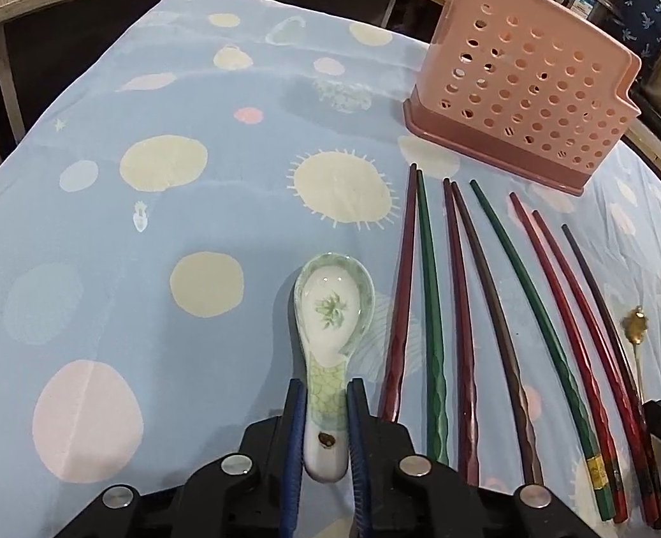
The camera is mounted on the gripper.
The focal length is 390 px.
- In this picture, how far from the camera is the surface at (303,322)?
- 16.2 centimetres.
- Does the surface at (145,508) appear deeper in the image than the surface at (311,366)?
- No.
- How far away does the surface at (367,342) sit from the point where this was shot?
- 17.2 centimetres.
